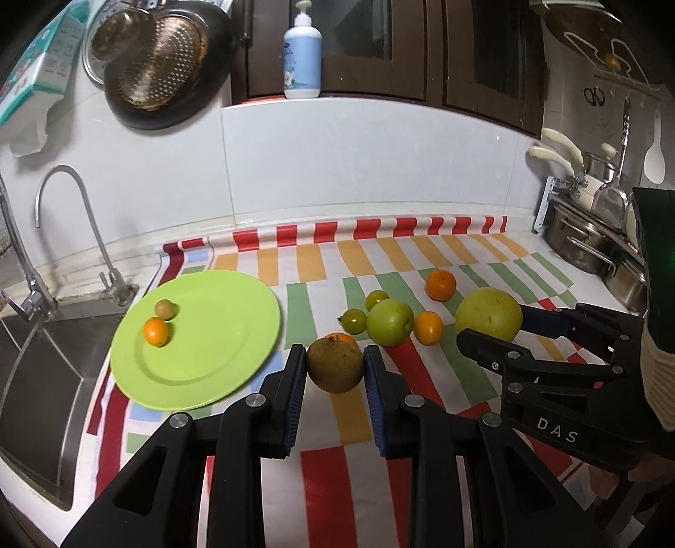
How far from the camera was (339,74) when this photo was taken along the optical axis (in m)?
0.350

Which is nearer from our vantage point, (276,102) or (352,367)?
(352,367)

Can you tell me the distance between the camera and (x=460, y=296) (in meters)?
0.332

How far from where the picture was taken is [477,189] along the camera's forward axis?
0.466 m

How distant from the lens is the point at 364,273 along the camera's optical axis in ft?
1.230

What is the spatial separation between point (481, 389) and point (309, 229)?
344mm

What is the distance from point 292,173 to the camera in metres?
0.390

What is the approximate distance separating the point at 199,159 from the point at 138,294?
242 mm

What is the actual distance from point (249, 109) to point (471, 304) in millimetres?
388

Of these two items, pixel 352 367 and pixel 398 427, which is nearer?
pixel 398 427

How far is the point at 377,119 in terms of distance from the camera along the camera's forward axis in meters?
0.356

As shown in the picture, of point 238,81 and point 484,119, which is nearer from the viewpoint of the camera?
point 238,81

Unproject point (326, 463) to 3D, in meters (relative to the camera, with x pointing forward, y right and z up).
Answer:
(0.169, -0.006, -0.139)

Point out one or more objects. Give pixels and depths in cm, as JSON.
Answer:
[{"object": "white backsplash", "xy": [380, 169], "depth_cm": 41.3}]

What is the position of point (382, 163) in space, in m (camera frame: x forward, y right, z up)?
(0.406, 0.082, 0.212)

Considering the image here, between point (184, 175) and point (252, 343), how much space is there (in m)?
0.305

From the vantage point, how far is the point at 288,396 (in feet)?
0.266

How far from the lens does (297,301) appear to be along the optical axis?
1.070 feet
